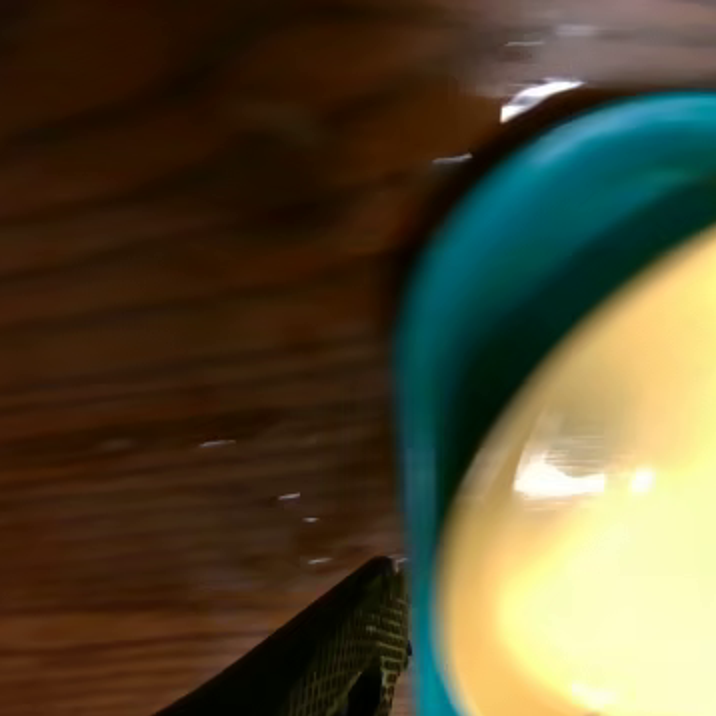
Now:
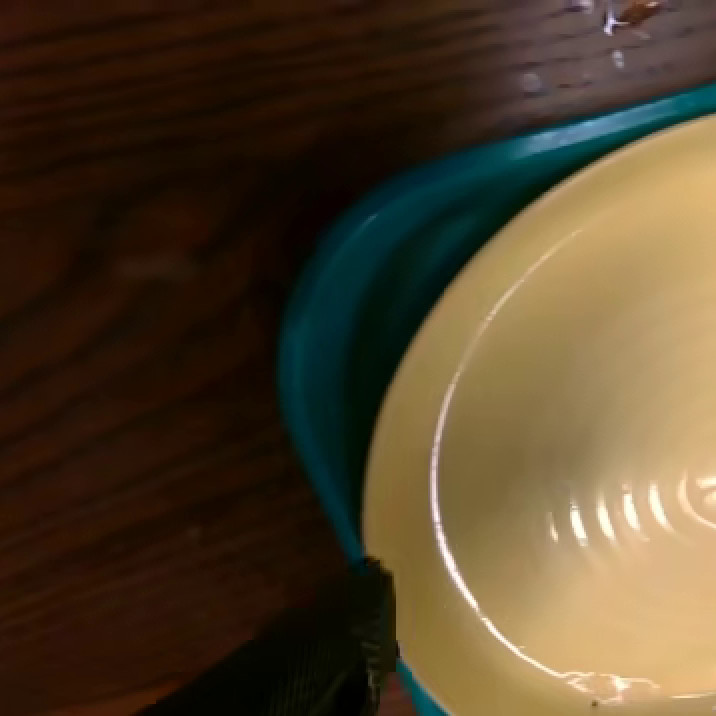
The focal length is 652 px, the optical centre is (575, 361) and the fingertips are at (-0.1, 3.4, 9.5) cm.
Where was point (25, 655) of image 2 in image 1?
out of view
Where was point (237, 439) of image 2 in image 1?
[300, 352]
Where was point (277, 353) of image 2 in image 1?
[411, 266]
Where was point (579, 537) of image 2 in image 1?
[640, 545]
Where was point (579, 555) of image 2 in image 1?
[635, 562]
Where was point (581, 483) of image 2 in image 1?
[660, 491]
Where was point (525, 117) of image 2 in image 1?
out of view
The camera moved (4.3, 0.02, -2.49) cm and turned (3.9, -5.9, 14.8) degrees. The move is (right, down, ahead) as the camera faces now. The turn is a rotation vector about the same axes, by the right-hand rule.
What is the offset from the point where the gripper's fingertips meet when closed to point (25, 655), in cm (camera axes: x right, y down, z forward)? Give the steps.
Same point in image 1: out of view, so can't triangulate
Depth ~ 16.3 cm
Right of the camera ~ -14.0 cm
Down from the camera ~ 7.4 cm
Offset = (right, down, depth) - fingertips = (-14.0, 7.4, 16.3) - (-0.1, 3.4, 9.5) = (-13.9, 4.0, 6.8) cm
Between the fingers? no
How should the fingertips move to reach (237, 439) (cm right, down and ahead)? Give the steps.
Same point in image 1: (300, 352)
Lens distortion: small
Corrected for the turn = (300, 352) rotated by (-3.9, 5.9, -14.8) degrees = (386, 455)
Shift in x = 386 - 237 = 149 px
Pixels from centre = 386 - 575 = -189 px
Depth = (focal length * move right - pixels from centre * move ahead) / shift = (652 * 4.3 - (-189) * (-2.49)) / 149 = (2803.6 - 470.61) / 149 = 2332.99 / 149 = 15.7 cm
Right of the camera = (x - centre x) * depth / focal length = (237 - 575) * 15.7 / 652 = -8.1 cm
Down from the camera = (y - centre y) * depth / focal length = (439 - 361) * 15.7 / 652 = 1.9 cm
Offset = (right, down, depth) - fingertips = (-8.1, 1.9, 15.7) - (-0.1, 3.4, 9.5) = (-8.0, -1.5, 6.2) cm
Between the fingers? no
